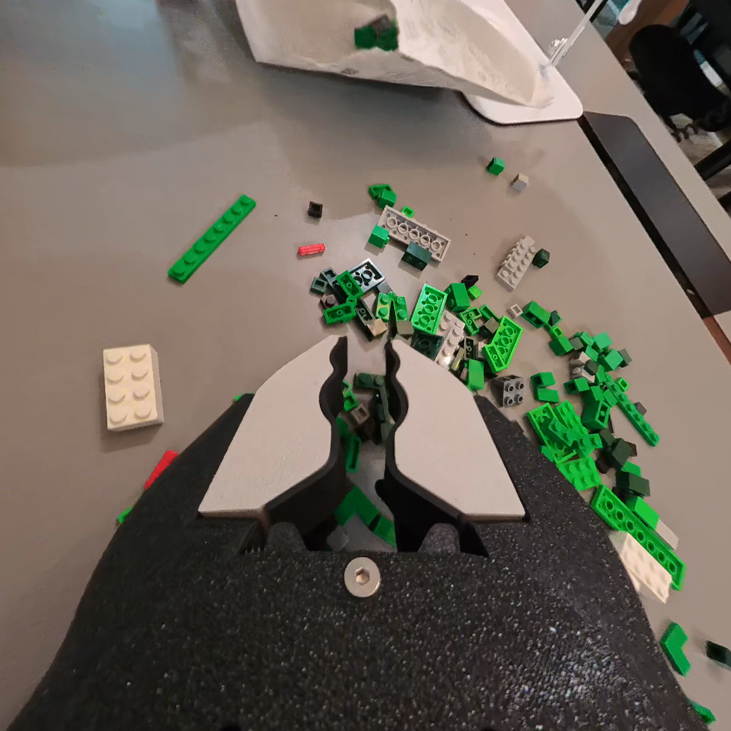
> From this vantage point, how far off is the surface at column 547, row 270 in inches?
9.3in
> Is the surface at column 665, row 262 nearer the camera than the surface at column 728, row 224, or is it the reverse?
The surface at column 665, row 262
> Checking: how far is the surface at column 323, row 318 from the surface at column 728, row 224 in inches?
19.7in
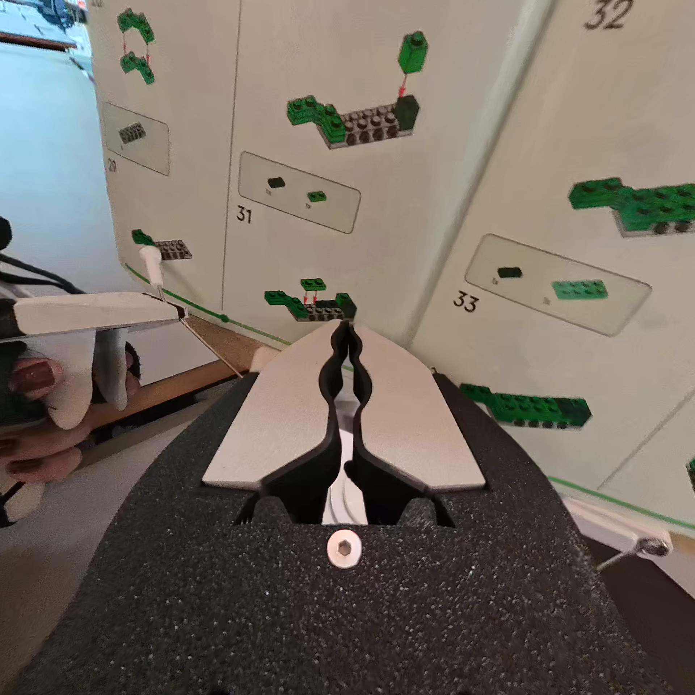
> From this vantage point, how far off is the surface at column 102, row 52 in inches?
4.9in
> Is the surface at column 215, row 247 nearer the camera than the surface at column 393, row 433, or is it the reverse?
The surface at column 393, row 433
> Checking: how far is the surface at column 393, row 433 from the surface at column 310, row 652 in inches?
1.7in
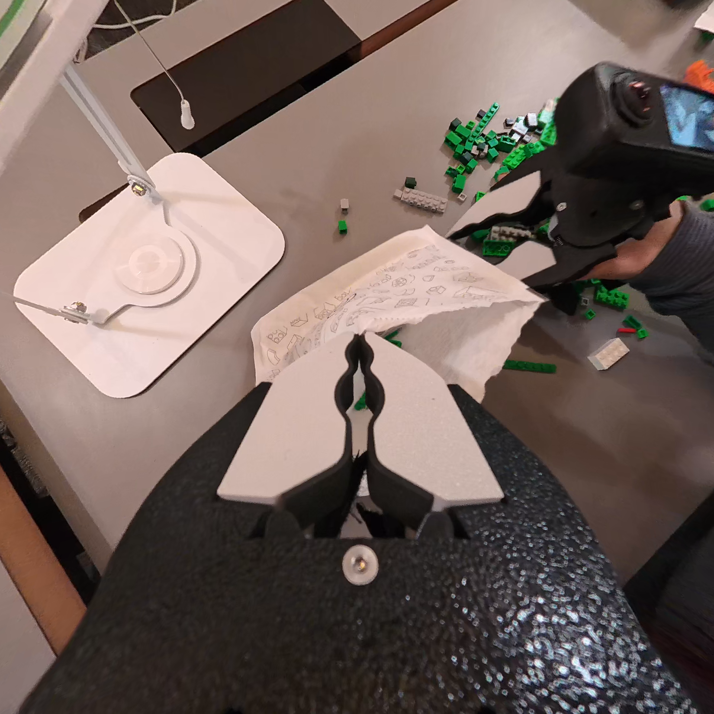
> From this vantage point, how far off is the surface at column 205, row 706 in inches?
1.4in
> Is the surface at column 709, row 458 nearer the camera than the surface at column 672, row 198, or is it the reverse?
The surface at column 672, row 198
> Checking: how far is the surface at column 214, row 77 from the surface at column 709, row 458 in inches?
25.6in
